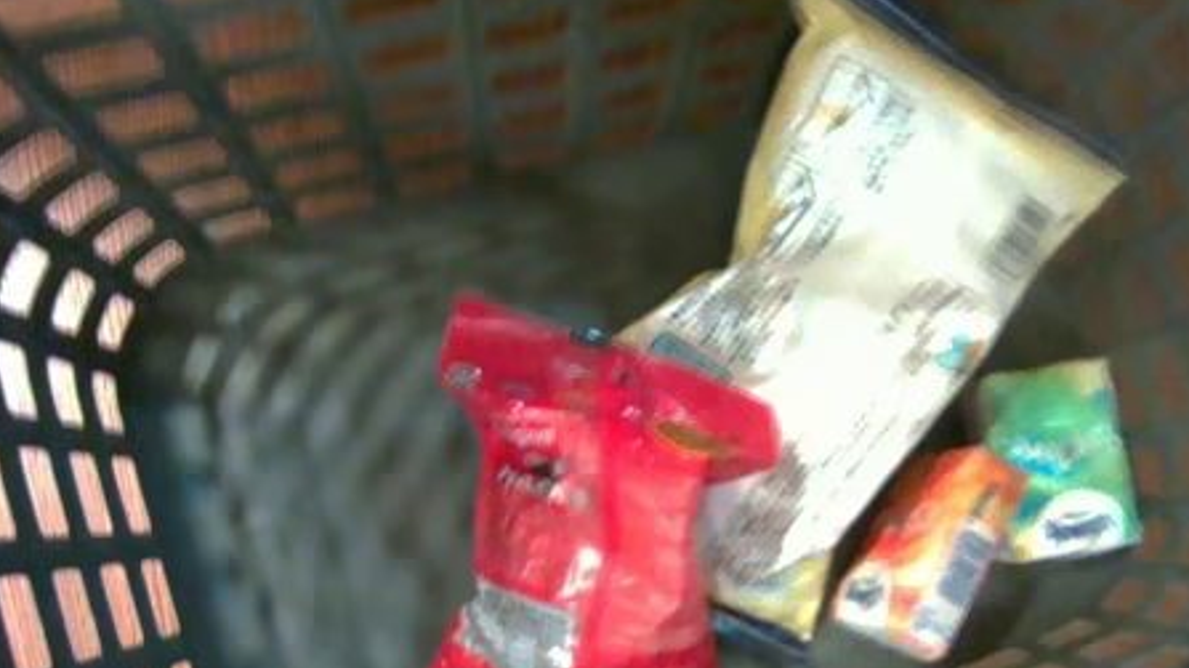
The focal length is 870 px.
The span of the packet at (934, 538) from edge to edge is 4 cm.
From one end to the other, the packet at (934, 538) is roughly 8 cm.
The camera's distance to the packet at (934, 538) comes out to 30 cm.
